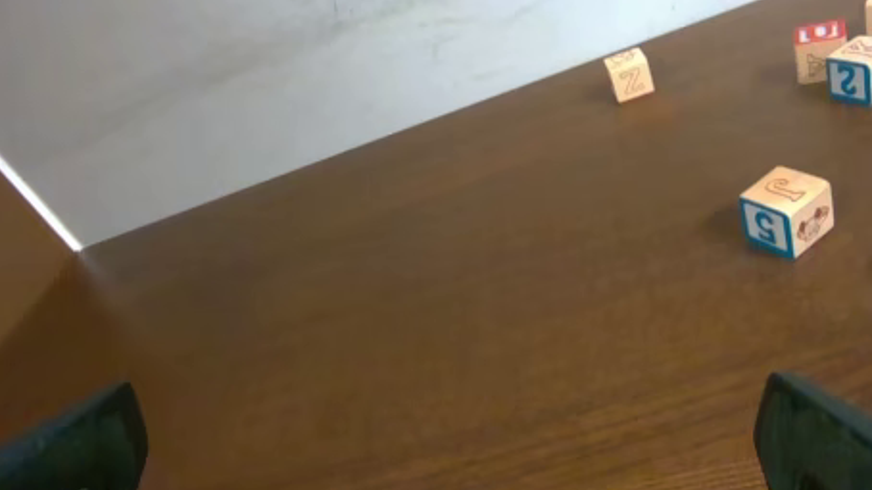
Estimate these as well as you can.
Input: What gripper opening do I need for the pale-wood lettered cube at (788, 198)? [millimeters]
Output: 47 mm
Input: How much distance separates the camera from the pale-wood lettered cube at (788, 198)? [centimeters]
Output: 30.4 cm
